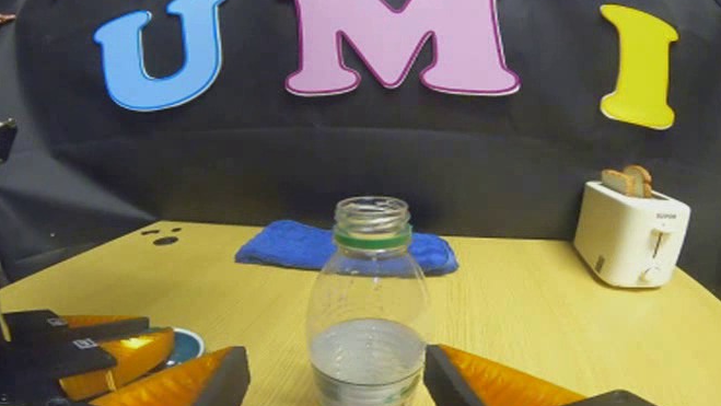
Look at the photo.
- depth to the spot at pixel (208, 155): 0.59 metres.
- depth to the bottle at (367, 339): 0.14 metres.
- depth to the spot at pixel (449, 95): 0.49 metres.
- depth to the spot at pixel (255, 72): 0.50 metres.
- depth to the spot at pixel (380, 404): 0.15 metres.
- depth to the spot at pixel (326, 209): 0.62 metres.
